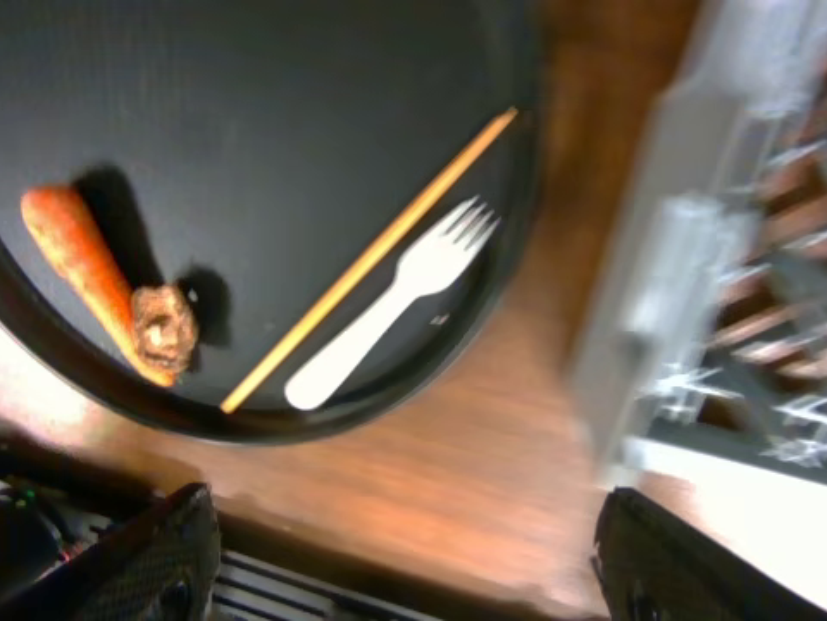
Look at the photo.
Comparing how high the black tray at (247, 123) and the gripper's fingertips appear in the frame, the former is higher.
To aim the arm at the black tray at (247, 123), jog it 8.4 cm to the left and 3.9 cm up.
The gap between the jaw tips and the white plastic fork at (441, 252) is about 19.7 cm.
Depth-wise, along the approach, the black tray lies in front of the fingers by 22.8 cm.
